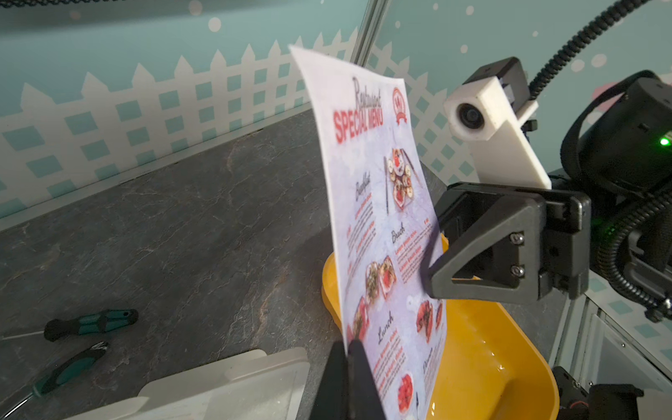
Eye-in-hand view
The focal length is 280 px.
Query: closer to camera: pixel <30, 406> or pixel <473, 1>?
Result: pixel <30, 406>
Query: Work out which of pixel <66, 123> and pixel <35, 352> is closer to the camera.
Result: pixel <35, 352>
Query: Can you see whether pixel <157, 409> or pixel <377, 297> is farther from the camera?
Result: pixel <157, 409>
